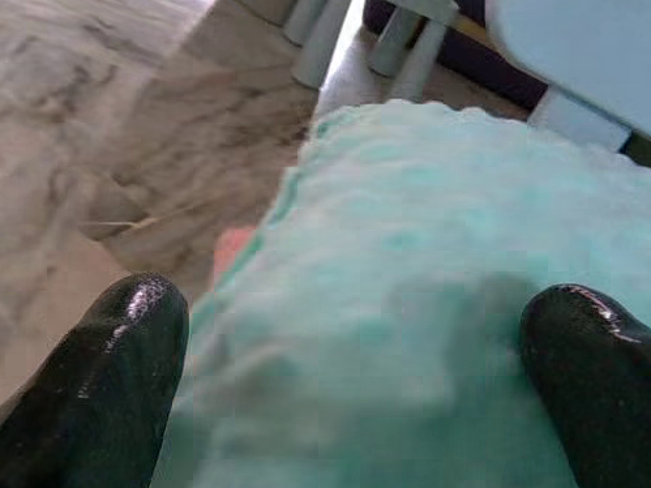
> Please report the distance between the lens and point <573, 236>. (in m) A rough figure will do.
0.14 metres
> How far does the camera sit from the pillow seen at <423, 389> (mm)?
96 millimetres
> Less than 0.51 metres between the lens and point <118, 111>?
no
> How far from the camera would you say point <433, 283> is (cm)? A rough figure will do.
11 centimetres
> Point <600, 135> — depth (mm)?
291 millimetres
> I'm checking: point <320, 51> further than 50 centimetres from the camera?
yes
